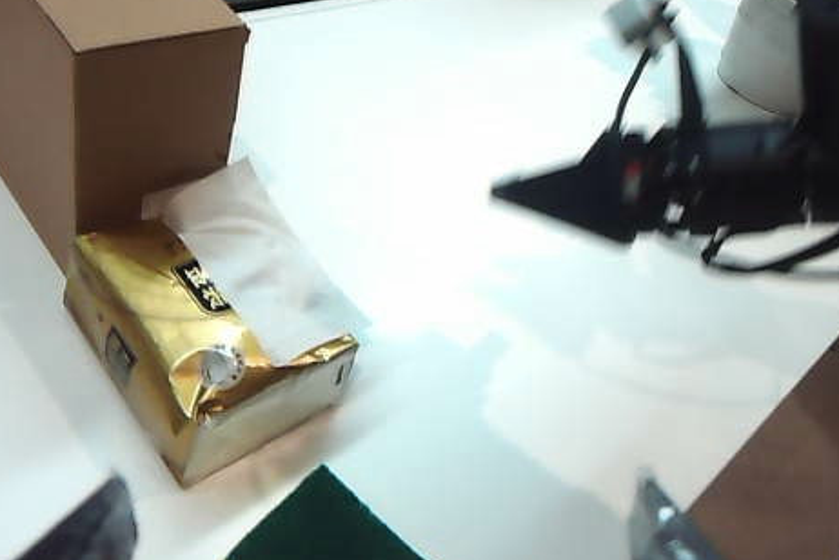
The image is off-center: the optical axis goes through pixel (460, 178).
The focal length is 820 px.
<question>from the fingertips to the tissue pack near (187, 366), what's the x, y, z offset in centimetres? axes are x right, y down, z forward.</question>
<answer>(-12.4, 5.4, 31.0)</answer>
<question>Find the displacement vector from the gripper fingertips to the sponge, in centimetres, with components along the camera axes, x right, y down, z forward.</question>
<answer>(-5.7, 13.8, 29.0)</answer>
